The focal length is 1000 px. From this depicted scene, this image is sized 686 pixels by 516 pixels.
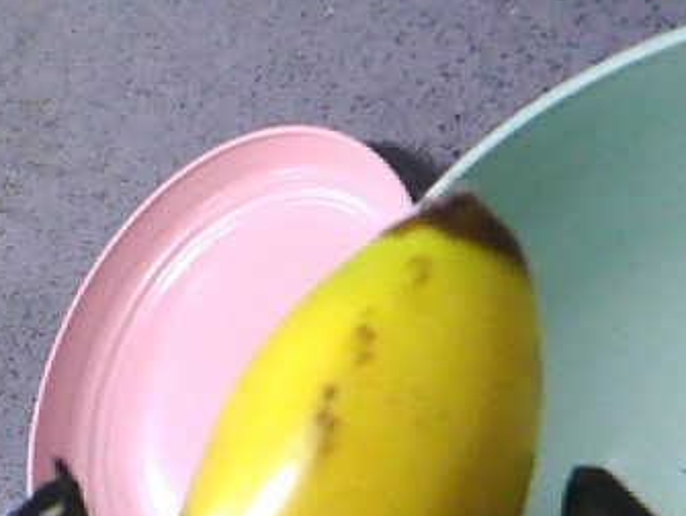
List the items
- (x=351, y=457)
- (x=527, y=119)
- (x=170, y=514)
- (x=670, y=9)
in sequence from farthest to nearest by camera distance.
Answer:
(x=170, y=514) → (x=670, y=9) → (x=527, y=119) → (x=351, y=457)

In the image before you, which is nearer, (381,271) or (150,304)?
(381,271)

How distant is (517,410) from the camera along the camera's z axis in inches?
4.11

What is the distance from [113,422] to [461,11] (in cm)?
22.1

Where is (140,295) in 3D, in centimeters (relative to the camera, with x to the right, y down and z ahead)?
(-8.8, 1.7, 43.3)

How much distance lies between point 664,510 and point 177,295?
0.776 ft

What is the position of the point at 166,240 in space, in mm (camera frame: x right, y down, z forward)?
(-76, -7, 429)

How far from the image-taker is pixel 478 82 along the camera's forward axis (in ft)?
1.24

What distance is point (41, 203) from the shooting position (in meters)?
0.55

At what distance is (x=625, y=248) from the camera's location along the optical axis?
238mm

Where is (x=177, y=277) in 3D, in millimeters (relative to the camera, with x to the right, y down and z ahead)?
(-71, 8, 427)

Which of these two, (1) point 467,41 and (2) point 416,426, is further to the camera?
(1) point 467,41

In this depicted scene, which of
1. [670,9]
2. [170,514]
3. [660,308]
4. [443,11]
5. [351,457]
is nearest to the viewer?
[351,457]

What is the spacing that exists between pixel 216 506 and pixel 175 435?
0.30 metres

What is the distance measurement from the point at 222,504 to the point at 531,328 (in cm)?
3.8

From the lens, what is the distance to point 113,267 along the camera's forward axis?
1.417ft

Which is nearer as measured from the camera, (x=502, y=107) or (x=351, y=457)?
(x=351, y=457)

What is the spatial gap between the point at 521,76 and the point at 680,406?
157 mm

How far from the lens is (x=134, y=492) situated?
39.2cm

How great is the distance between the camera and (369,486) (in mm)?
96

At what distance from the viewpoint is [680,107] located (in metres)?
0.21

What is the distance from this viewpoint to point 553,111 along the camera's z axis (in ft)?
0.72

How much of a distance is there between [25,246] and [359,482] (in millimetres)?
478
